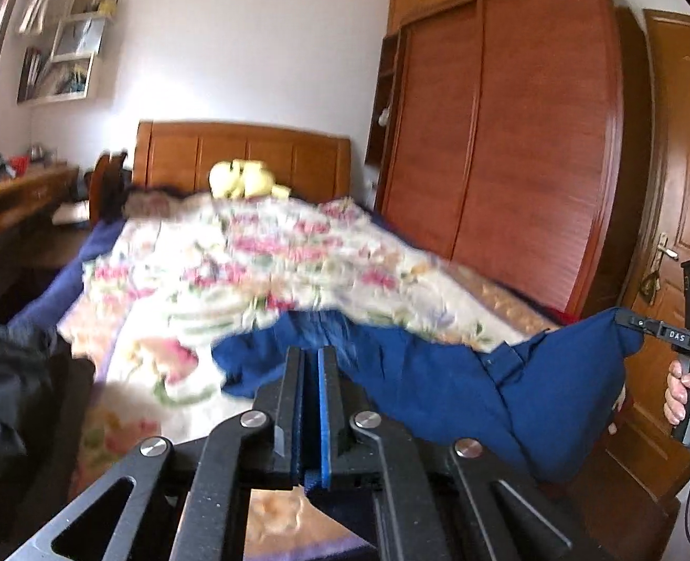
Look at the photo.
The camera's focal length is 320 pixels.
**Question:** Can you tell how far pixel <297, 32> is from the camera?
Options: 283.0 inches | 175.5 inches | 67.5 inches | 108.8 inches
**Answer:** 67.5 inches

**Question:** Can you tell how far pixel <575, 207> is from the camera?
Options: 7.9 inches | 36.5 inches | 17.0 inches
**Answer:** 36.5 inches

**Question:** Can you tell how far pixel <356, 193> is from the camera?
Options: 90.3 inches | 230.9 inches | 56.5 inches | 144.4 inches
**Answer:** 90.3 inches

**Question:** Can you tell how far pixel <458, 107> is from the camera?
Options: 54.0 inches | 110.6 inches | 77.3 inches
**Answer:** 54.0 inches

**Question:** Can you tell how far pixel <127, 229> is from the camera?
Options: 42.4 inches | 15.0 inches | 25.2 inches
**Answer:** 42.4 inches

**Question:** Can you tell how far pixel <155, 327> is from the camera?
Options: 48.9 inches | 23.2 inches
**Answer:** 23.2 inches

